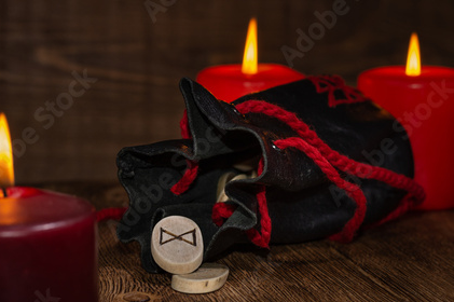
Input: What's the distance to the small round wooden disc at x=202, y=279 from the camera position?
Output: 467 mm
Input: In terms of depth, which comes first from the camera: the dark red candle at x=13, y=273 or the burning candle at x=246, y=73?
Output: The dark red candle
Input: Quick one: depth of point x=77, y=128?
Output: 711 mm
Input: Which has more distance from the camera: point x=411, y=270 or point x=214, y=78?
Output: Point x=214, y=78
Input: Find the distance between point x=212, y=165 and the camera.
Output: 523 mm
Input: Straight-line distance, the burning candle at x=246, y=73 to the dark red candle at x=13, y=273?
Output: 235 mm
